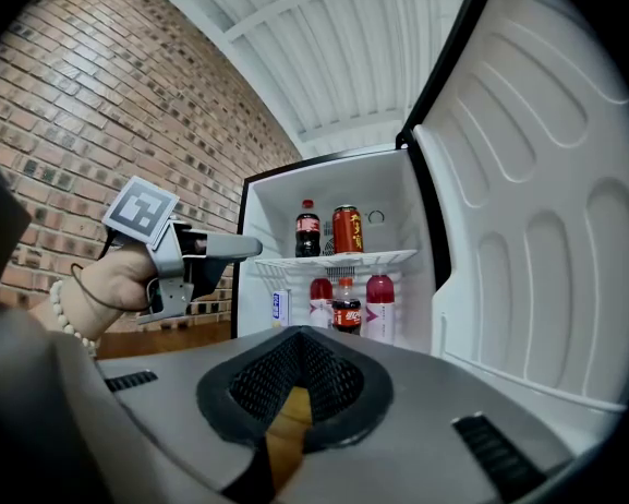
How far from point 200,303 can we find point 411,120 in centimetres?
89.5

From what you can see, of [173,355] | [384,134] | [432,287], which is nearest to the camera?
[173,355]

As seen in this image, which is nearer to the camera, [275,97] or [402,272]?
[402,272]

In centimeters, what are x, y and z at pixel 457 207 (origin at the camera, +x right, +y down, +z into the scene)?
(17.7, -5.3, 16.4)

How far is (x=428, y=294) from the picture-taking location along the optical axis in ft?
0.772

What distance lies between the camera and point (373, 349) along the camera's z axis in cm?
7.8

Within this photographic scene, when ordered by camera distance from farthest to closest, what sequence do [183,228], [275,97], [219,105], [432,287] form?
[275,97], [219,105], [432,287], [183,228]

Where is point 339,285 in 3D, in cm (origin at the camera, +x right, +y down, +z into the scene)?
(5.4, 7.1, 34.6)

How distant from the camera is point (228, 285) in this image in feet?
2.567

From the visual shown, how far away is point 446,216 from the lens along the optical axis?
17.3 cm

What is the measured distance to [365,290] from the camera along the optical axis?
45.1cm

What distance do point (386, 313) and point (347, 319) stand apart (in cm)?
9.4

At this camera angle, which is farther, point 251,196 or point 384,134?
point 384,134

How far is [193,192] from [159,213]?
650mm

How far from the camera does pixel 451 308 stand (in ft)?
0.477

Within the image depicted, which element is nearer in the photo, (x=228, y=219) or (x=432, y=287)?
(x=432, y=287)

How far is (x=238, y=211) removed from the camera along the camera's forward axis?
0.868 meters

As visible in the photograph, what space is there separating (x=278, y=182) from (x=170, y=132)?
0.622 meters

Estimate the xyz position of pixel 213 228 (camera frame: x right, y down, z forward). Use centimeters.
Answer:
(-49.2, -11.3, 71.5)

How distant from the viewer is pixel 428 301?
0.770 ft

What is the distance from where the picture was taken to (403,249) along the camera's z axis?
0.371 meters

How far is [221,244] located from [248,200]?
9.48 inches

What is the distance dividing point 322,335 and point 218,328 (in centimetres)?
75.5
